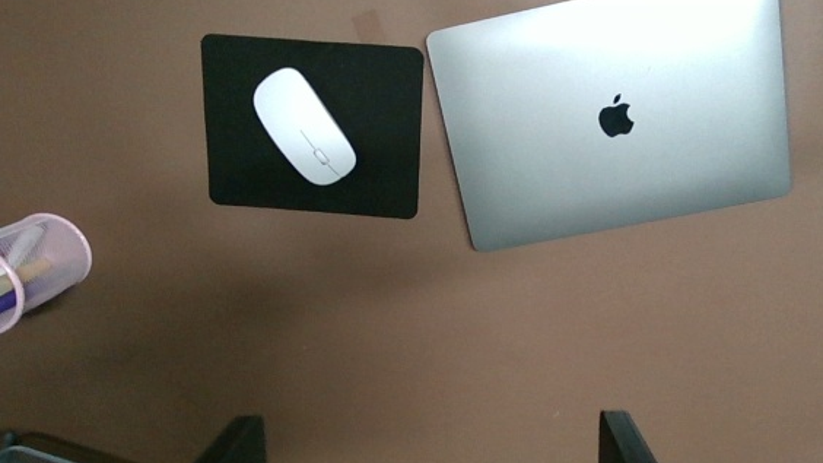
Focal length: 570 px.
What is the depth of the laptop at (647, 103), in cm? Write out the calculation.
Real span ≈ 30.1 cm
Opposite edges: (449, 147), (783, 74)
Span in pixels = sqrt((783 - 449)^2 + (147 - 74)^2) = 342 px
Depth = focal length * real span / span in pixels = 570 * 30.1 / 342 = 50.2 cm
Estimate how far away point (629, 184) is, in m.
0.526
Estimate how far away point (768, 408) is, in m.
0.591
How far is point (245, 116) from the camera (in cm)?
53.1
